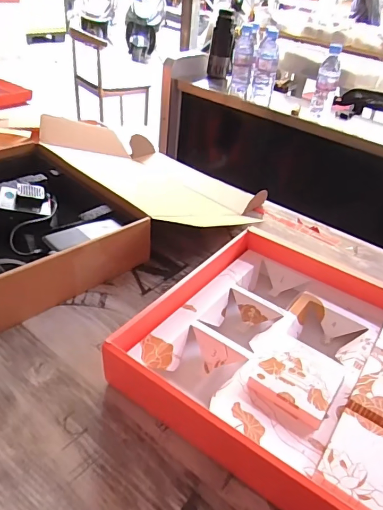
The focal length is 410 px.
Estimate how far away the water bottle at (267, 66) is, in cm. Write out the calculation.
Endpoints: (273, 26), (259, 104)
Actual span ≈ 23.9 cm
Span in the image = √((273 - 259)² + (104 - 26)²) = 79 px
Distance from the camera = focal length · actual span / span in the image = 410 · 23.9 / 79 = 124.0 cm
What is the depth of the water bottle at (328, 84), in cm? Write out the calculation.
Endpoints: (336, 44), (318, 117)
Actual span ≈ 20.4 cm
Span in the image = √((336 - 318)² + (117 - 44)²) = 75 px
Distance from the camera = focal length · actual span / span in the image = 410 · 20.4 / 75 = 111.5 cm
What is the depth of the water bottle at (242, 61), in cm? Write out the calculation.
Endpoints: (247, 24), (238, 96)
Actual span ≈ 22.3 cm
Span in the image = √((247 - 238)² + (96 - 24)²) = 73 px
Distance from the camera = focal length · actual span / span in the image = 410 · 22.3 / 73 = 125.2 cm
